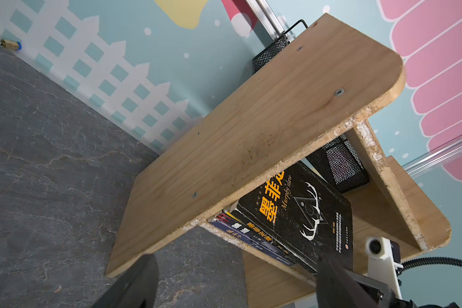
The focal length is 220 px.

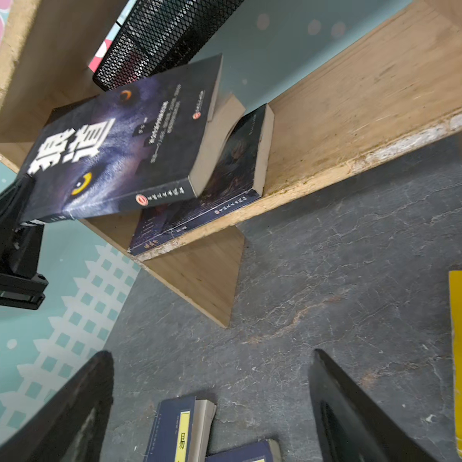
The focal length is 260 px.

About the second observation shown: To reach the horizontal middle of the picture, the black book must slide right.
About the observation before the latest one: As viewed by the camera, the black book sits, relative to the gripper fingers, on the right.
